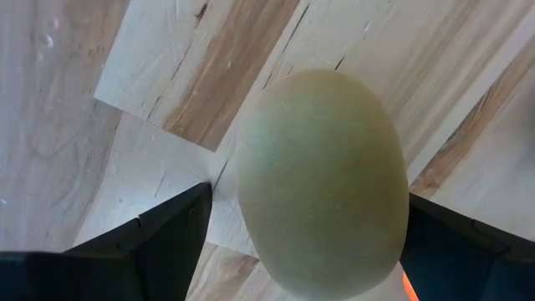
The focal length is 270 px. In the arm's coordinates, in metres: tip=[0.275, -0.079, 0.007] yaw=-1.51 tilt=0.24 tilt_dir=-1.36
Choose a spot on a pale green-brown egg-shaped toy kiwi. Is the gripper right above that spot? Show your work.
Pale green-brown egg-shaped toy kiwi: at (322, 181)
Going straight down, the gripper lands at: (294, 199)
Offset right in the picture ~ -0.005 m (measured parallel to the ground, though from here the point appears right of the landing spot)
Offset up in the picture ~ 0.024 m
Picture right, in the arm's axes = (cos(yaw), sin(yaw)) = (cos(-1.51), sin(-1.51)) = (0.061, -0.998)
Picture up, in the arm's axes = (-sin(yaw), cos(yaw)) = (0.998, 0.061)
Move = offset right * picture right + offset up * picture up = -0.005 * (0.061, -0.998) + 0.024 * (0.998, 0.061) = (0.024, 0.006) m
Goal = tip + move = (0.275, -0.079) + (0.024, 0.006) = (0.299, -0.073) m
Length of the move = sqrt(0.024**2 + 0.006**2) = 0.025 m
Lined up (within 0.02 m)? 0.025 >= 0.02, so no
